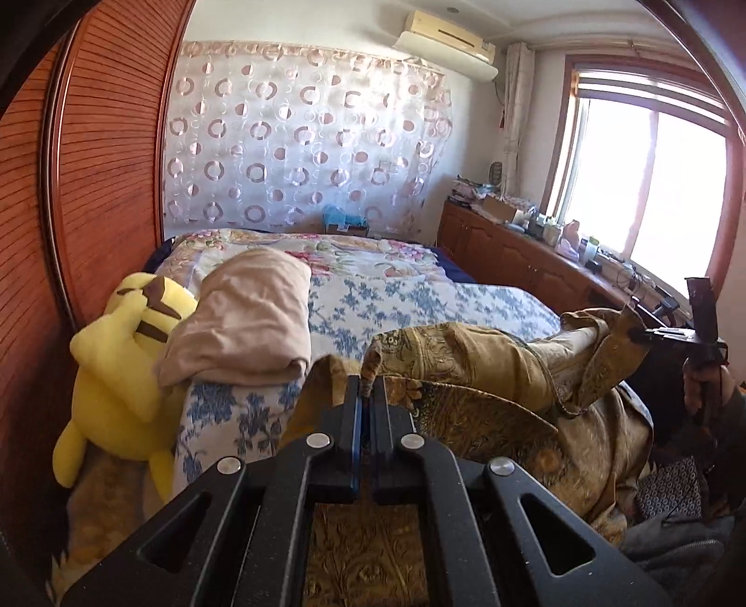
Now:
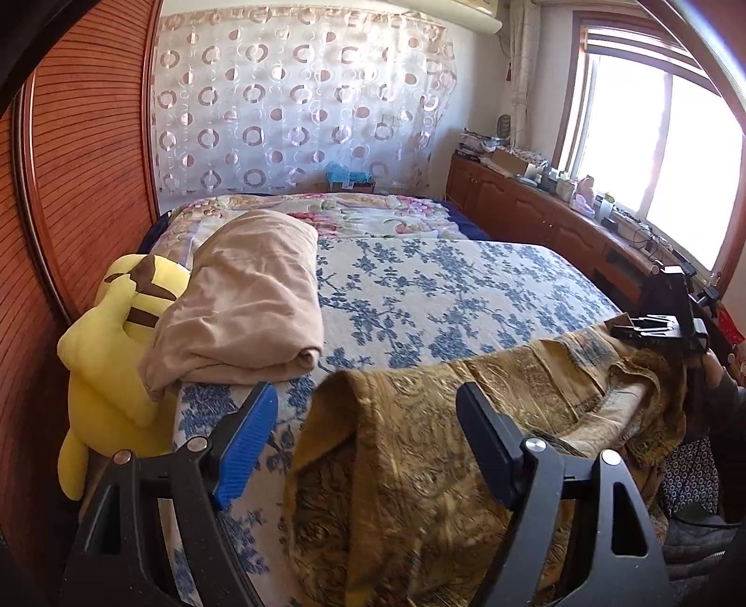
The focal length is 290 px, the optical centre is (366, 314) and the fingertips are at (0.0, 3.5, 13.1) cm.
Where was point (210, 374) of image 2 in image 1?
[216, 374]
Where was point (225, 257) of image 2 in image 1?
[233, 284]
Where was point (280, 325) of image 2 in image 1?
[277, 341]
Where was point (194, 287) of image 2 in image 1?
[205, 307]
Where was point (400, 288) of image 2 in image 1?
[378, 321]
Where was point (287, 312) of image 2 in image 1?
[283, 331]
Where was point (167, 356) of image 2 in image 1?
[181, 357]
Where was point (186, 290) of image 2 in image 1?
[197, 309]
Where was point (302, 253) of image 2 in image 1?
[297, 287]
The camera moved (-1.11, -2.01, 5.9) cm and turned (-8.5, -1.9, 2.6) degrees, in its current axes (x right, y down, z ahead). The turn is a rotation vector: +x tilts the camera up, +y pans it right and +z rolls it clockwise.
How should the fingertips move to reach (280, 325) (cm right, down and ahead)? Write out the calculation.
Match in image 1: (277, 341)
Lens distortion: small
With the camera's turn undone = (277, 341) rotated by (8.5, 1.9, -2.6) degrees = (288, 302)
Shift in y = 302 − 325 = -23 px
Pixels from centre = 302 − 314 = -12 px
Depth = (focal length × move down − pixels from centre × move ahead) / shift = (290 × (-2.01) − (-12) × 5.9) / (-23) = (-582.9 − (-70.8)) / (-23) = -512.1 / (-23) = 22.3 cm
Right of the camera ≈ -6.8 cm
Down from the camera ≈ 0.9 cm
Offset = (right, down, depth) − fingertips = (-6.8, 0.9, 22.3) − (0.0, 3.5, 13.1) = (-6.8, -2.6, 9.2) cm
Would closing now pinch that exact spot? no
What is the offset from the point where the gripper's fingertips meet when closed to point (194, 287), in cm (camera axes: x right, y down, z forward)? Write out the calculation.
Match in image 1: (205, 307)
Lens distortion: too large to triangulate
Depth by eye ≈ 25.8 cm
Right of the camera ≈ -17.6 cm
Down from the camera ≈ -2.7 cm
Offset = (right, down, depth) − fingertips = (-17.6, -2.7, 25.8) − (0.0, 3.5, 13.1) = (-17.6, -6.2, 12.7) cm
Would closing now pinch that exact spot? no
